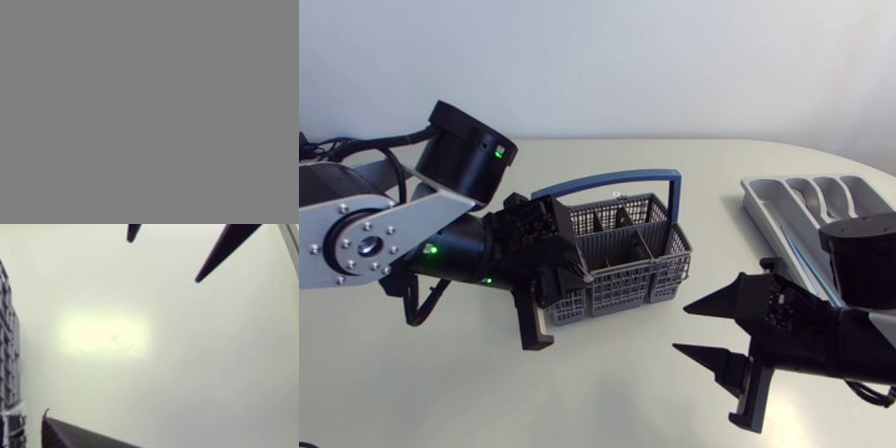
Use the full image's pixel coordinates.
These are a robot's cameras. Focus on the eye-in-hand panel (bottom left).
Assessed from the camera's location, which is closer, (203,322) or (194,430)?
(194,430)

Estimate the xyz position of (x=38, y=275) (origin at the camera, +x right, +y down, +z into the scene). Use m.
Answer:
(-0.120, -0.068, 0.342)

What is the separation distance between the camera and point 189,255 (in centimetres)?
37.2

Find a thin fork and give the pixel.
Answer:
(16, 438)

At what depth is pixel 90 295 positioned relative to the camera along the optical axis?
331 millimetres

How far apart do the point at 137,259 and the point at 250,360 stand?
6.43 inches

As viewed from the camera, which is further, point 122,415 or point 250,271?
point 250,271

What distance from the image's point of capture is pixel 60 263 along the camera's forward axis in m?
0.353

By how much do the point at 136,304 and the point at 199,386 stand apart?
104 mm

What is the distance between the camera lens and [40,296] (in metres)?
0.326

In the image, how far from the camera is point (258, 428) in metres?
0.272

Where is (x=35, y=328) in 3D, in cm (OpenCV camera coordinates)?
(-11.1, -0.7, 30.5)

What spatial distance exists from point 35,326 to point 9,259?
0.107 metres

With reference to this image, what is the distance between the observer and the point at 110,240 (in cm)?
37.8

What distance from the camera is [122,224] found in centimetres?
39.5

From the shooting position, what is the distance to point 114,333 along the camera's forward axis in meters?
0.309

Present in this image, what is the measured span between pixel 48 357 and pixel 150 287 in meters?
0.130

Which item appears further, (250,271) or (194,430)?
(250,271)
